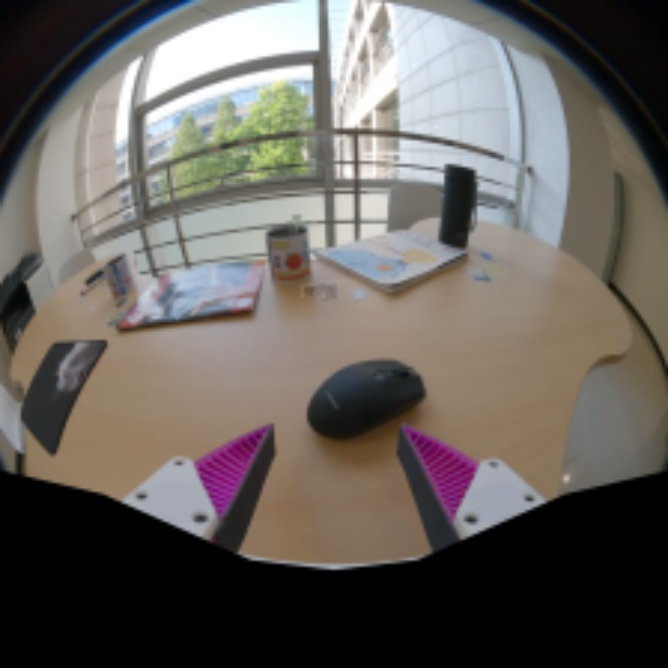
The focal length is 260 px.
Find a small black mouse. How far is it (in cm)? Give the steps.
Pixel: (359, 398)
Opposite edges: (349, 368), (377, 424)
Span in the image = √((377 − 349)² + (424 − 368)²) = 63 px
Actual span ≈ 5.4 cm
Depth = focal length × actual span / span in the image = 260 × 5.4 / 63 = 22.3 cm
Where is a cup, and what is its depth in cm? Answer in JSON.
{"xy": [287, 251], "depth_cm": 39.6}
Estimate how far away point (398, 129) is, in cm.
127.1
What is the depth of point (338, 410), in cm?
20.4
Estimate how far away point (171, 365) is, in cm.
28.5
